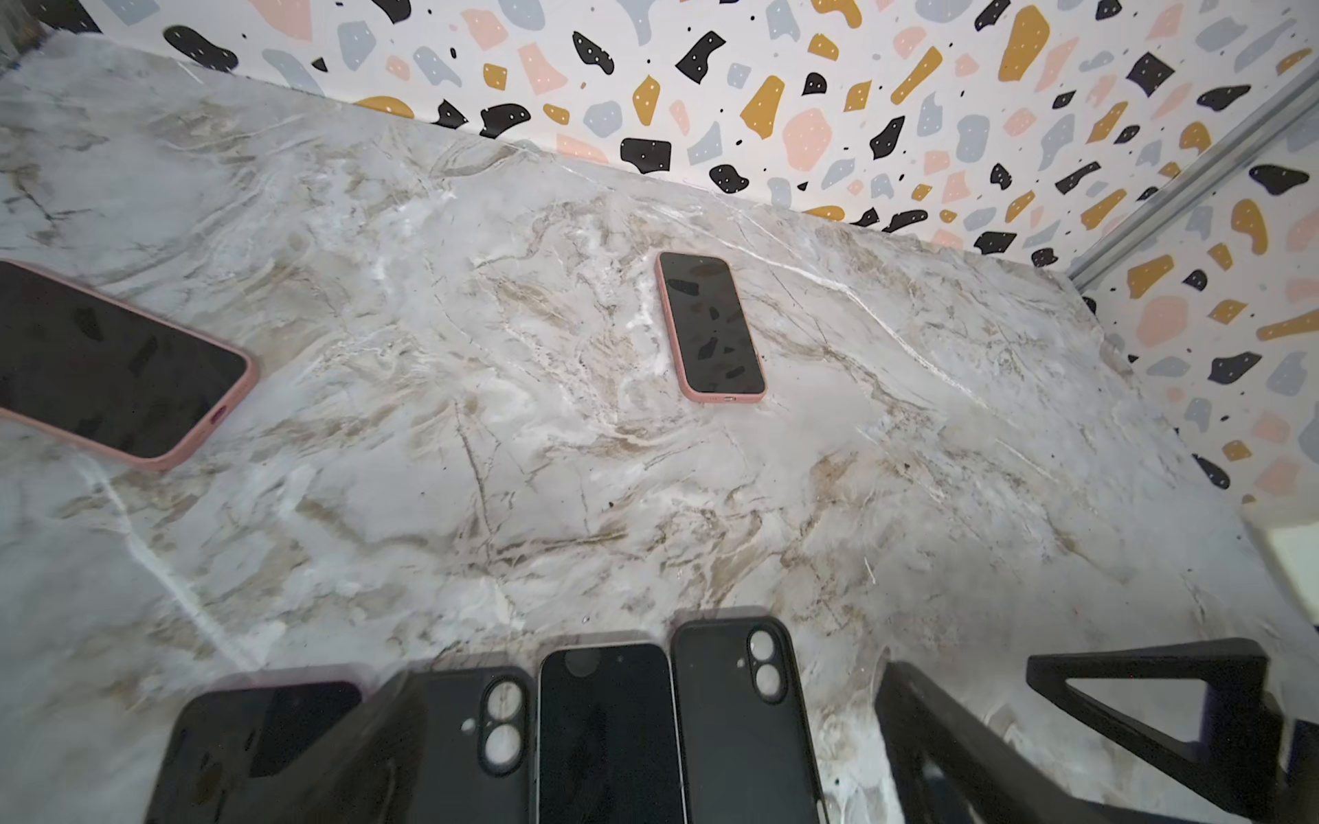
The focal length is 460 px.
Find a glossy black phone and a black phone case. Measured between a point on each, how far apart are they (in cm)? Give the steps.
Glossy black phone: at (606, 762), depth ~ 22.9 cm
Black phone case: at (749, 753), depth ~ 25.0 cm
Difference across the image ~ 7.6 cm
Depth difference = 25.0 - 22.9 = 2.1 cm
Total distance = sqrt(difference across the image**2 + depth difference**2) = sqrt(7.6**2 + 2.1**2) = 7.9 cm
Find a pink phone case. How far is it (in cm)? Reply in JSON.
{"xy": [217, 413], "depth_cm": 25.8}
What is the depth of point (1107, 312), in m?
0.667
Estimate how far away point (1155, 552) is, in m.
0.426
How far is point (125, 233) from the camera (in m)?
0.301
